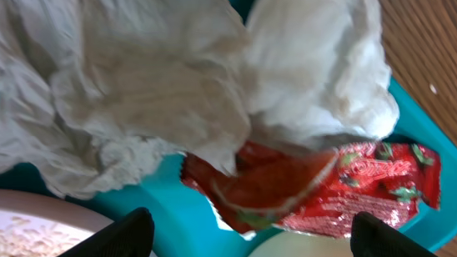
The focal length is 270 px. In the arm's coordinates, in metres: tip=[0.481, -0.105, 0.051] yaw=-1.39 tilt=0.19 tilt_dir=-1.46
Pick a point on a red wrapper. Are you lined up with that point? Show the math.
Red wrapper: pixel (296, 194)
Going straight down, the gripper lands at: (245, 199)
Gap right in the image ~ 0.021 m
Gap up in the image ~ -0.002 m
Image right, in the arm's axes = (cos(yaw), sin(yaw)) = (cos(-1.39), sin(-1.39)) = (0.180, -0.984)
Image up, in the arm's axes = (-sin(yaw), cos(yaw)) = (0.984, 0.180)
Move = gap right * image right + gap up * image up = 0.021 * (0.180, -0.984) + (-0.002) * (0.984, 0.180) = (0.002, -0.021) m
Target = tip + move = (0.481, -0.105) + (0.002, -0.021) = (0.483, -0.126) m
Length of the move = sqrt(0.002**2 + (-0.021)**2) = 0.021 m
Lined up (within 0.02 m)? 0.021 >= 0.02, so no
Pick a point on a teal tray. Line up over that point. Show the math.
Teal tray: pixel (199, 250)
Going straight down, the gripper lands at: (245, 199)
Gap right in the image ~ -0.023 m
Gap up in the image ~ -0.075 m
Image right, in the arm's axes = (cos(yaw), sin(yaw)) = (cos(-1.39), sin(-1.39)) = (0.180, -0.984)
Image up, in the arm's axes = (-sin(yaw), cos(yaw)) = (0.984, 0.180)
Move = gap right * image right + gap up * image up = -0.023 * (0.180, -0.984) + (-0.075) * (0.984, 0.180) = (-0.078, 0.009) m
Target = tip + move = (0.481, -0.105) + (-0.078, 0.009) = (0.403, -0.096) m
Length of the move = sqrt((-0.078)**2 + 0.009**2) = 0.079 m
Lined up before the move (within 0.02 m)? 0.079 >= 0.02, so no
